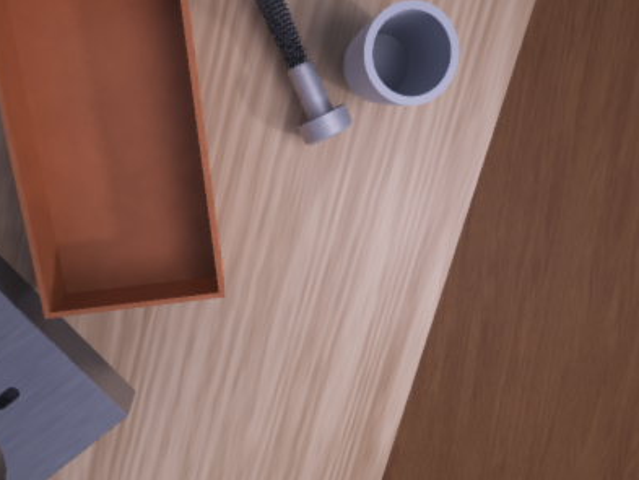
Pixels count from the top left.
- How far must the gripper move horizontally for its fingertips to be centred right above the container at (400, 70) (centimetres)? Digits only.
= 10.9
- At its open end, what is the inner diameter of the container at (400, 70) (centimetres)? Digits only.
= 2.5
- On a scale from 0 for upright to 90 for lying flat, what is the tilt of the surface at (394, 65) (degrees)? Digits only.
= 90
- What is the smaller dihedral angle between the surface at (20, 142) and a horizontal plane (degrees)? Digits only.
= 89
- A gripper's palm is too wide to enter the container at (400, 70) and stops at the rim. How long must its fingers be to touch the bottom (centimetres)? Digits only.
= 4.0
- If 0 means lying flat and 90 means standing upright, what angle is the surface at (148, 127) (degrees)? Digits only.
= 0
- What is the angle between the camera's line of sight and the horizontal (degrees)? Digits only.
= 76
